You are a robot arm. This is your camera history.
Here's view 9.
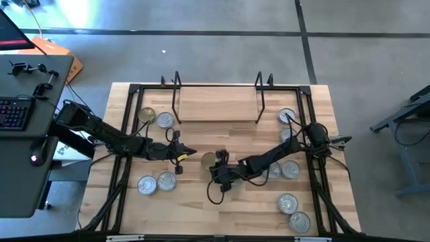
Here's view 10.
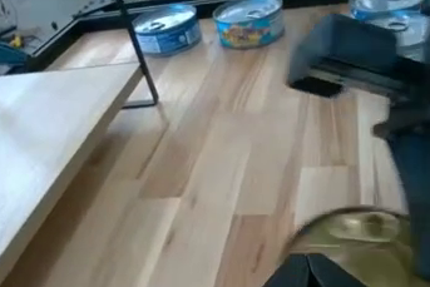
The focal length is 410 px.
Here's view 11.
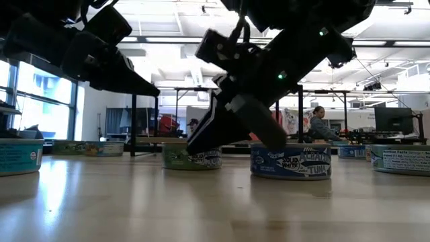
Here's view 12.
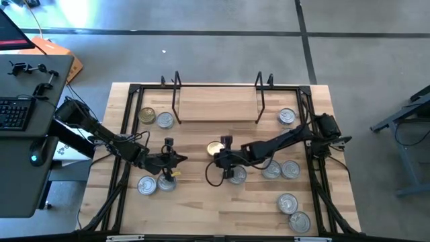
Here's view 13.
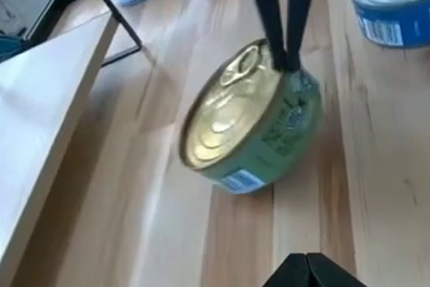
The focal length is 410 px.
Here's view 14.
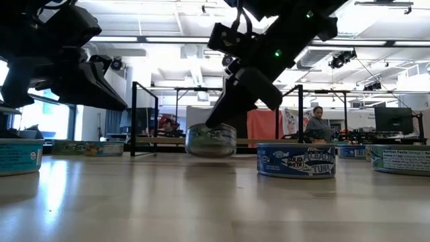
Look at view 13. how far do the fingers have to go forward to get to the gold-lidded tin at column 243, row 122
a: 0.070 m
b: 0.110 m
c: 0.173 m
b
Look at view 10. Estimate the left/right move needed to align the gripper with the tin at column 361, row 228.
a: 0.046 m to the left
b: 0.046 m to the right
b
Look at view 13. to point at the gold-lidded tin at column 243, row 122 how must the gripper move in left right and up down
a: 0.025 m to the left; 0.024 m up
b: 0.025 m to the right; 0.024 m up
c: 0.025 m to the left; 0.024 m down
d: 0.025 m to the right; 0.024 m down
a
